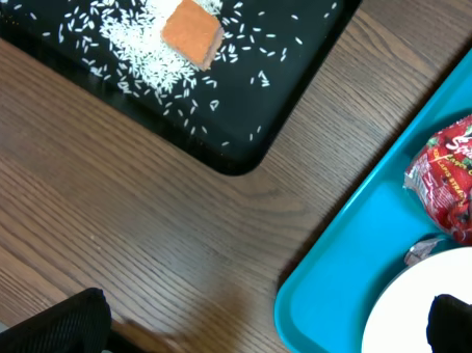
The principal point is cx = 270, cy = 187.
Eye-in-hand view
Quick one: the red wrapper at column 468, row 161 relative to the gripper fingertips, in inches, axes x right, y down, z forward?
(6.3, -2.2, 6.8)

